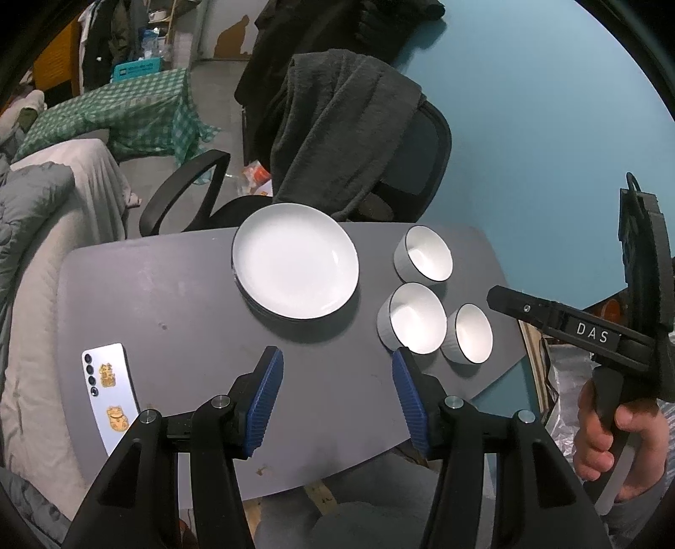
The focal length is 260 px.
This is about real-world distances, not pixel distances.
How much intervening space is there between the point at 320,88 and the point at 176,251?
1.371ft

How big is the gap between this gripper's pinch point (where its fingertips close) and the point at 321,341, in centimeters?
22.3

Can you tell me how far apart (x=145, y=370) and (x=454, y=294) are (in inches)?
21.42

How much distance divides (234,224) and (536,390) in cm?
90.3

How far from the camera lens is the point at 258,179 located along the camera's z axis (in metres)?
1.043

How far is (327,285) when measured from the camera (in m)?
0.368

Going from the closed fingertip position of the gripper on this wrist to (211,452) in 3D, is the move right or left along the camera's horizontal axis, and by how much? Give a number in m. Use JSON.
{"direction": "left", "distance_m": 0.034}

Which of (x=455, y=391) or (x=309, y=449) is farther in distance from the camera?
(x=455, y=391)

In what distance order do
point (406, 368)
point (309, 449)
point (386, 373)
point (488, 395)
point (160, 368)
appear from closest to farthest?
point (406, 368)
point (160, 368)
point (309, 449)
point (386, 373)
point (488, 395)

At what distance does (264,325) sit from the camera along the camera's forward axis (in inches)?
12.87

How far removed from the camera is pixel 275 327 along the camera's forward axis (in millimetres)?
332

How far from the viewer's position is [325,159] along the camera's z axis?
1.776 ft

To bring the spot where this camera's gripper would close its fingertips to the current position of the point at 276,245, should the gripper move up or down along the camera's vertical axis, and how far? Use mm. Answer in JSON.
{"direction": "up", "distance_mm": 91}

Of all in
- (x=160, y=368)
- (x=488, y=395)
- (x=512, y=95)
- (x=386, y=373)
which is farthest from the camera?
(x=488, y=395)

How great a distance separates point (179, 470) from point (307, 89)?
66.3 cm

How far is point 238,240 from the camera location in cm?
30.8

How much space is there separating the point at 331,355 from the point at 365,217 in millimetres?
425

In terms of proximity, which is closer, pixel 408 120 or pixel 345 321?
pixel 345 321

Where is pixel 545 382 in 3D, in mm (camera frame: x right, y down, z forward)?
(542, 253, 472)

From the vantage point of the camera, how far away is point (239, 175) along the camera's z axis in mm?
1206

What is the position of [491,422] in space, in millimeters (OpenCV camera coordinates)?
(52, 46, 67)

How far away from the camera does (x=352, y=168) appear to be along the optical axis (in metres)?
0.548

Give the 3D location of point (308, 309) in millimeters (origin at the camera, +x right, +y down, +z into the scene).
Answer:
(-36, 31, 330)

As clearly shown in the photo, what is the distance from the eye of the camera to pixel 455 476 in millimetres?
47

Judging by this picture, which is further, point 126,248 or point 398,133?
point 398,133

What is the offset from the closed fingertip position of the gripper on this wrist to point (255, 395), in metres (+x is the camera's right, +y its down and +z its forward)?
(-0.028, 0.004, -0.048)

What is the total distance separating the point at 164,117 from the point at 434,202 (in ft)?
4.326
